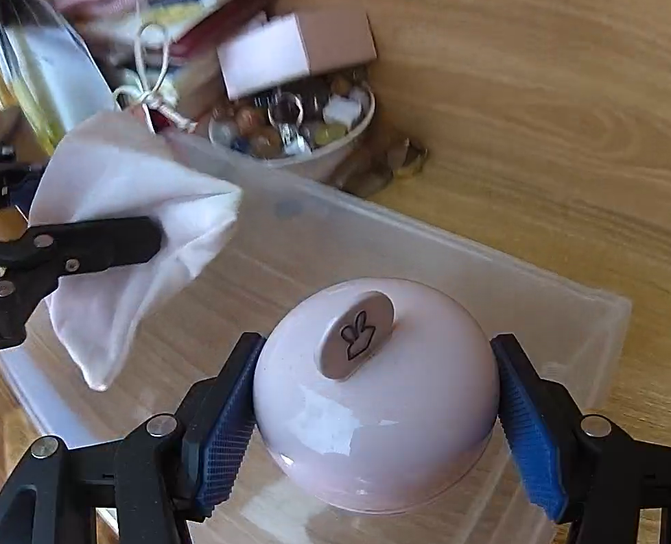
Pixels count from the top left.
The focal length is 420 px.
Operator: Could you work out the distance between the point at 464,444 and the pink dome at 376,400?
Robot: It's about 0.9 inches.
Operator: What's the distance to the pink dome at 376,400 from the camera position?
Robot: The camera is 3.3 inches from the pink dome at 376,400.
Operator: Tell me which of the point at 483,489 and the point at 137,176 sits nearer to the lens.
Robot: The point at 137,176 is closer to the camera.
